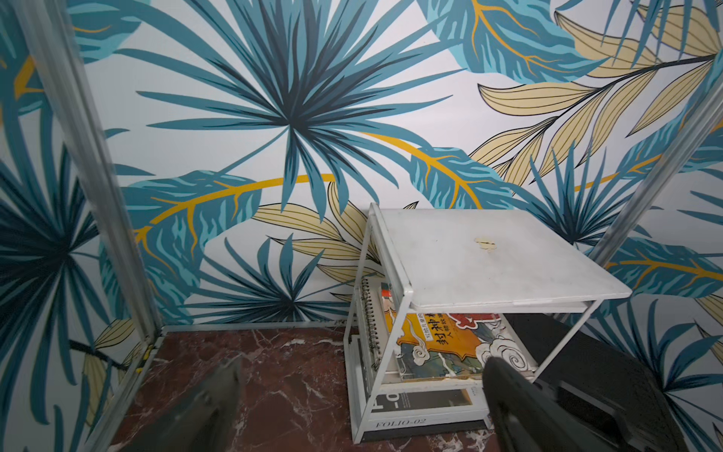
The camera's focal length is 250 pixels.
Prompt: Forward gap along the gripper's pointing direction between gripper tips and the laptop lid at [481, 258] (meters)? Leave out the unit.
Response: 0.242

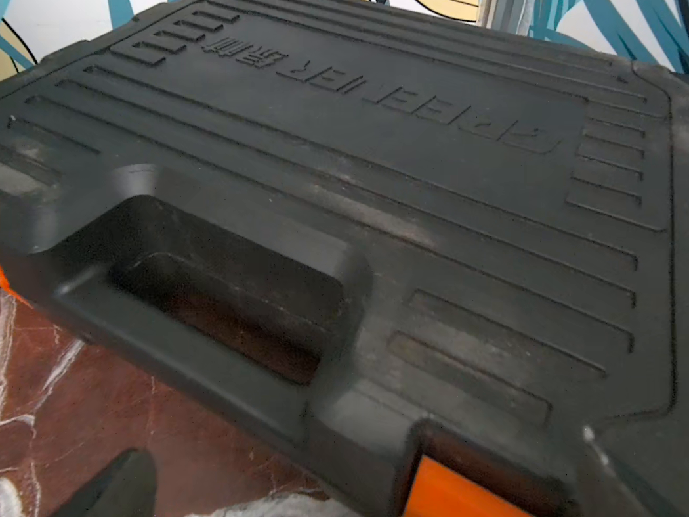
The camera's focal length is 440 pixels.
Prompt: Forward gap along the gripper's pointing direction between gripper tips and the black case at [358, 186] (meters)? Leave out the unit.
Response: 0.108

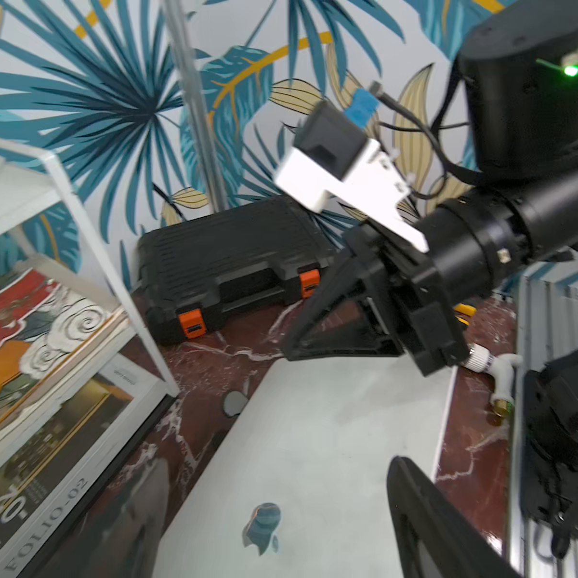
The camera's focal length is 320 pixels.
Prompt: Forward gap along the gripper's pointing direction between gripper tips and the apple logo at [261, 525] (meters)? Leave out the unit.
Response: 0.076

